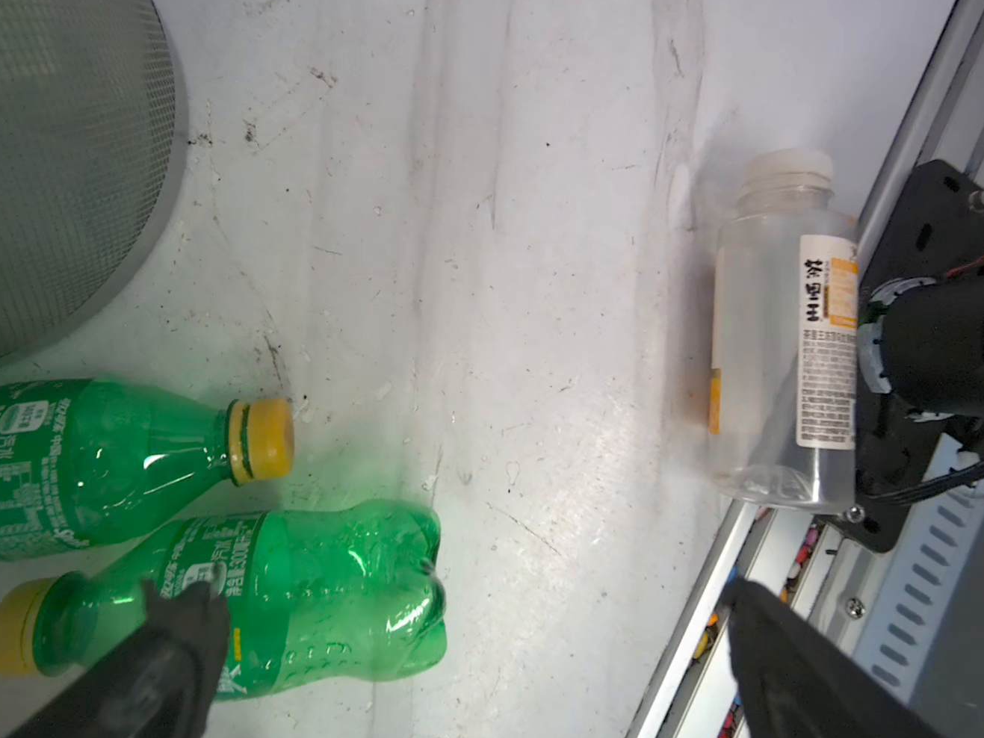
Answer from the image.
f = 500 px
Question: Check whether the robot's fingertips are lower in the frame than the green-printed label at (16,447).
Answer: Yes.

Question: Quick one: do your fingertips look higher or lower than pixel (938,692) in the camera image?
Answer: Higher.

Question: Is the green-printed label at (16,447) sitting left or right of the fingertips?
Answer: Left.

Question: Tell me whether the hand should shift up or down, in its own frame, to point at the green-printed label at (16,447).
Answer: Down.

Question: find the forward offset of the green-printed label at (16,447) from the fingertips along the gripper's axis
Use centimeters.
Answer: 7.0 cm.

